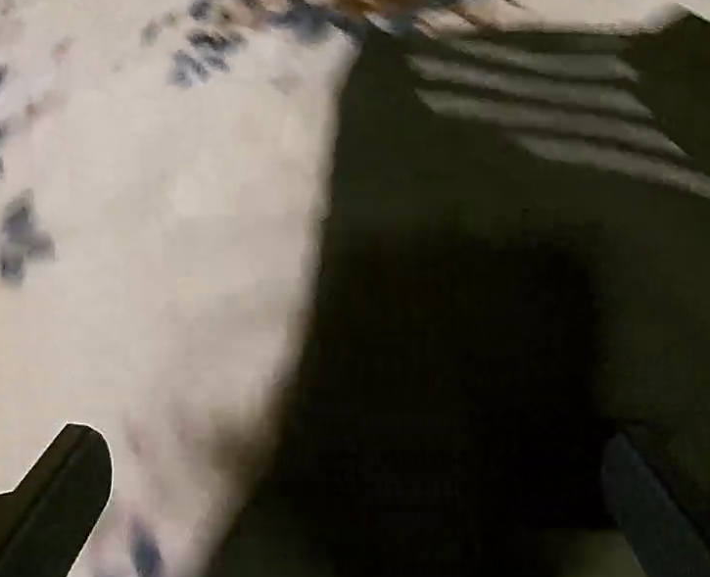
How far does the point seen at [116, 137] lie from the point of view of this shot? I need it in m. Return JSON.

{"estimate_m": 0.282}

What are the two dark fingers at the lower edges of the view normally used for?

They are normally used for gripping and picking things up.

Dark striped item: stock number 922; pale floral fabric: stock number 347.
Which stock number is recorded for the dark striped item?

Stock number 922

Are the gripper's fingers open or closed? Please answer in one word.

Open

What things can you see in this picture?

A pale floral-patterned fabric, a dark green item with light stripes, and two dark gripper fingers.

